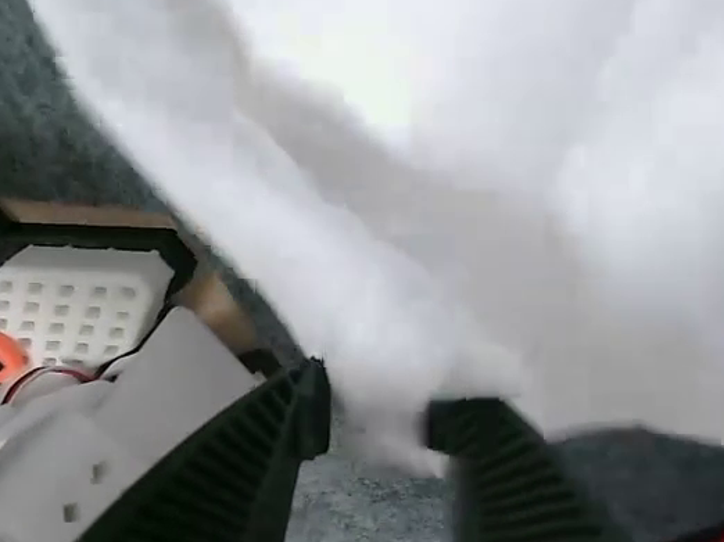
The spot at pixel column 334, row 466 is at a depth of 242 millimetres.
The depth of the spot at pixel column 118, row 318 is 199 millimetres.
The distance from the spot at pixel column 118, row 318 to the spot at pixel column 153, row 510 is 124 millimetres.
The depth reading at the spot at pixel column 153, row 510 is 86 millimetres.
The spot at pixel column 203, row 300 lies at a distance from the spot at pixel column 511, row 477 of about 143 millimetres.
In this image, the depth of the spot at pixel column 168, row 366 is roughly 196 millimetres.
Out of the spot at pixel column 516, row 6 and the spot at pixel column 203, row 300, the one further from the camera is the spot at pixel column 203, row 300.
